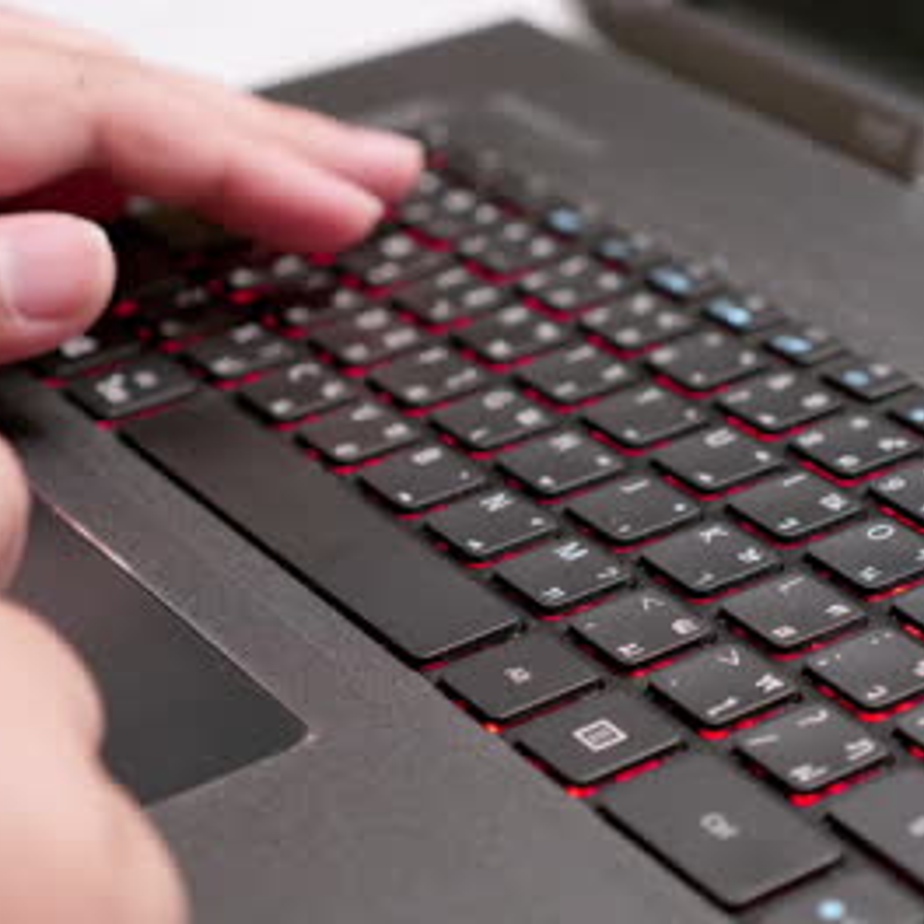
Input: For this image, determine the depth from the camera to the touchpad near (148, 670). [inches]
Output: 13.2 in.
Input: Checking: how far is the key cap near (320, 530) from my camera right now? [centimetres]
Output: 35.6 cm.
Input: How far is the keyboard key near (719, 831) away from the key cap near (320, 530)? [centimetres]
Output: 7.5 cm.
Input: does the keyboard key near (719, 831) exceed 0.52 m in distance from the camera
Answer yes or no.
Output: No.
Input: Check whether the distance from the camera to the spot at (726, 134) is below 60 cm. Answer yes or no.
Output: Yes.
